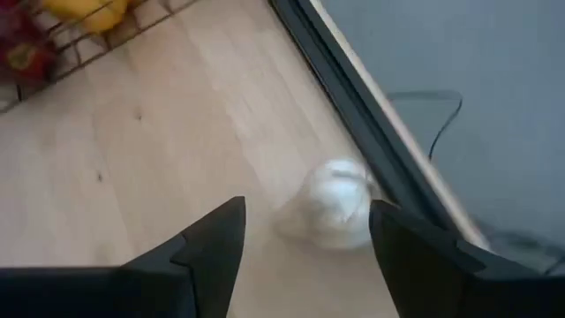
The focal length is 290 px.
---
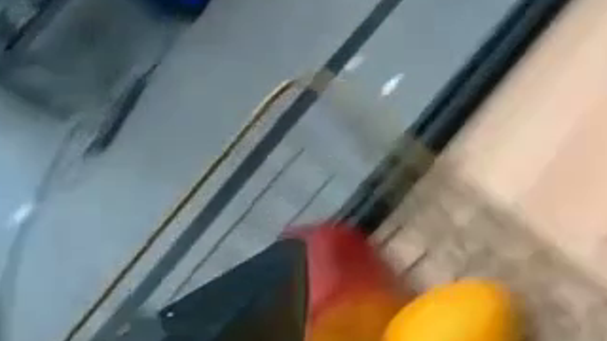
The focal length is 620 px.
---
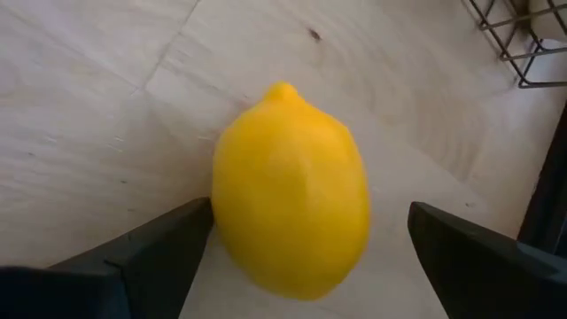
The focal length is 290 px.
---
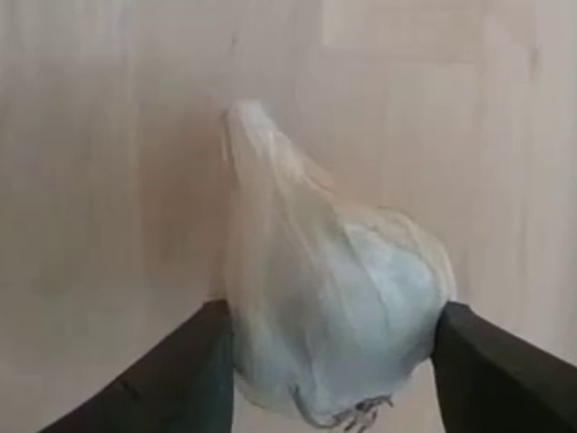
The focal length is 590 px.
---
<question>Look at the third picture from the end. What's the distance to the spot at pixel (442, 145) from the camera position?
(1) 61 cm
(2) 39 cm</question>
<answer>2</answer>
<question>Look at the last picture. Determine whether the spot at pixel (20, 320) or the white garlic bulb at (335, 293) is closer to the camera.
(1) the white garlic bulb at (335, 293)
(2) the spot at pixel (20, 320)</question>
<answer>1</answer>
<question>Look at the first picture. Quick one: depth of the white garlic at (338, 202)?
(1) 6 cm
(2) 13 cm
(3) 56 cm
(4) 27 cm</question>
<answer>2</answer>
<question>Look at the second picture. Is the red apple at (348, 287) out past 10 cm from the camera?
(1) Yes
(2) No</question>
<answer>1</answer>
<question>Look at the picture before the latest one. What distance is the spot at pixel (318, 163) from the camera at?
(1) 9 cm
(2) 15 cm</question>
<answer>1</answer>
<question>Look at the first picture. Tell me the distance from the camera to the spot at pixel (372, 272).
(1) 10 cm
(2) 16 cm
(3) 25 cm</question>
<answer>2</answer>
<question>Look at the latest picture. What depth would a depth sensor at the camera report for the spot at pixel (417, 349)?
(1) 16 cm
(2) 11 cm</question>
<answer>2</answer>
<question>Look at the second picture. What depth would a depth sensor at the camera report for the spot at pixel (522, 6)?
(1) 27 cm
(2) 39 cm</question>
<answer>2</answer>
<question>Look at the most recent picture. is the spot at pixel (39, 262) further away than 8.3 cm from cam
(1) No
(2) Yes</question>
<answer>2</answer>
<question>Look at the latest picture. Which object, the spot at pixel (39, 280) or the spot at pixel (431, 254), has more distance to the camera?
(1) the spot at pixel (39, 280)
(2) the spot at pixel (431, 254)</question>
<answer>1</answer>
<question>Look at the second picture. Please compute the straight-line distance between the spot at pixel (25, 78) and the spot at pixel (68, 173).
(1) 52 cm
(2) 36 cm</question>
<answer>1</answer>
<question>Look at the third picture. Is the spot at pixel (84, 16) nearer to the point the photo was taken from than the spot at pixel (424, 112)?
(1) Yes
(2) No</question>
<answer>1</answer>
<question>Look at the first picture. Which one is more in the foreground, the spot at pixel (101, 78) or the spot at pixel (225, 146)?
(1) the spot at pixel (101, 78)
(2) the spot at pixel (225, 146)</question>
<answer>2</answer>
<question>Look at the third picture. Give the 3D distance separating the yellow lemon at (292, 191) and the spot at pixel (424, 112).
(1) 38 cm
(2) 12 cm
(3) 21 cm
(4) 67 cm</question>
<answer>2</answer>
